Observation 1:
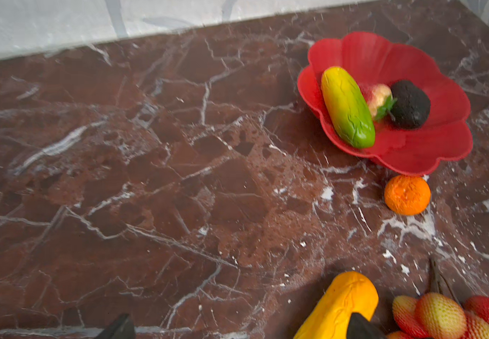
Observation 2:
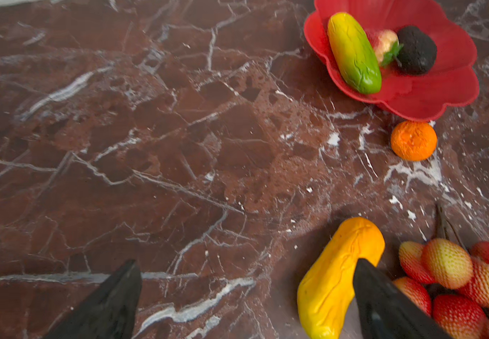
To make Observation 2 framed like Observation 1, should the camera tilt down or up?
up

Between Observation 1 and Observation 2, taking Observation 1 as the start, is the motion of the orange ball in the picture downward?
no

